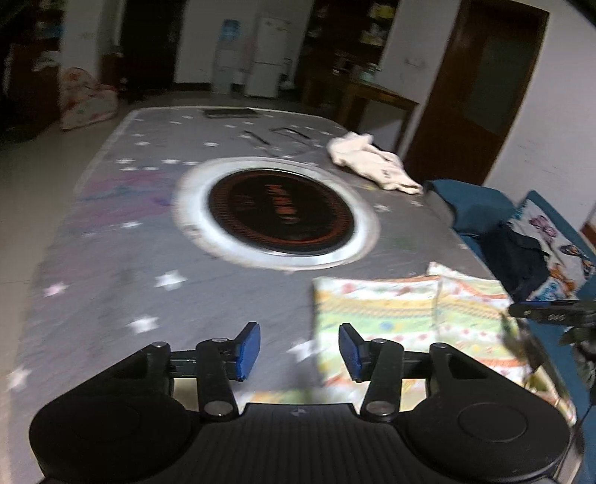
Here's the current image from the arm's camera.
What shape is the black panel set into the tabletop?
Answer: Round, like a disc
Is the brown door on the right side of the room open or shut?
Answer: The brown door on the right is shut.
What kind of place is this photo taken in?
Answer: A room inside a home
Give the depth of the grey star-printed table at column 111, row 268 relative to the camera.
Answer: Around 0.26 m
